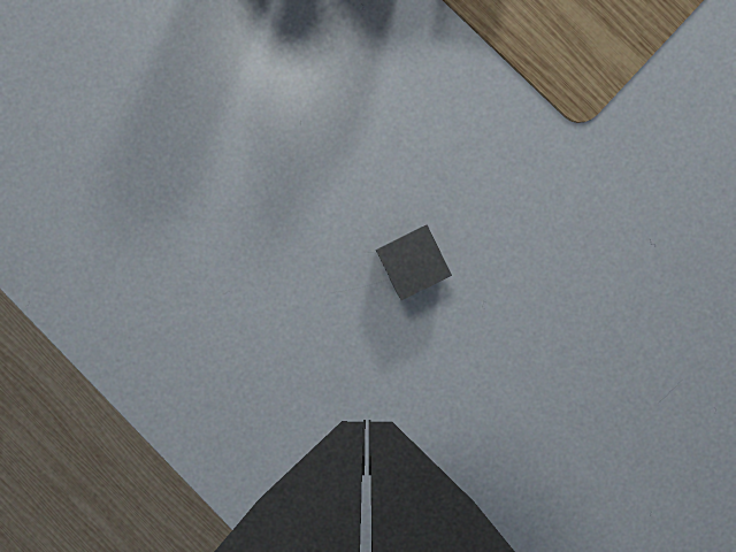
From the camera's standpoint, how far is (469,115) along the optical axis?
0.295 meters

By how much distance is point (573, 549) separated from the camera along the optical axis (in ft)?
1.036

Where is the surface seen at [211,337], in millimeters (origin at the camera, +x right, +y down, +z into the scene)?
(-115, 45, 307)

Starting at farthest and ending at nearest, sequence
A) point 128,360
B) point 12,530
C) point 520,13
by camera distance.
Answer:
1. point 12,530
2. point 128,360
3. point 520,13

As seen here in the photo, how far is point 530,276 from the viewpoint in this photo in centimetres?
30.2

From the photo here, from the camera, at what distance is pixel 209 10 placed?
29.1cm

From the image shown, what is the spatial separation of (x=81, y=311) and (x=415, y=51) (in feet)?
1.000

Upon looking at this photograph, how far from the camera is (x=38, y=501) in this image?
1160mm

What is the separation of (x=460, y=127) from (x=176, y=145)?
20.2 cm

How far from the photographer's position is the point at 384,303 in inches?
11.98

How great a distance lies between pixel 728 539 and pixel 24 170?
585mm

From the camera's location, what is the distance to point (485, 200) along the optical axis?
0.299 metres

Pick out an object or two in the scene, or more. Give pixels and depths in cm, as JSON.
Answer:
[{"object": "cube", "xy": [413, 262], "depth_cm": 26.6}]

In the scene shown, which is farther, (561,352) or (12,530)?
(12,530)

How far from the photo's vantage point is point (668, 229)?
30.0 cm

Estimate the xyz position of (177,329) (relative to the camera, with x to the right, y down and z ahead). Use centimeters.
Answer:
(-13.9, 3.9, 30.6)

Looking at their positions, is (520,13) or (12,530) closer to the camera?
(520,13)

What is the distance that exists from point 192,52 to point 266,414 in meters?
0.265
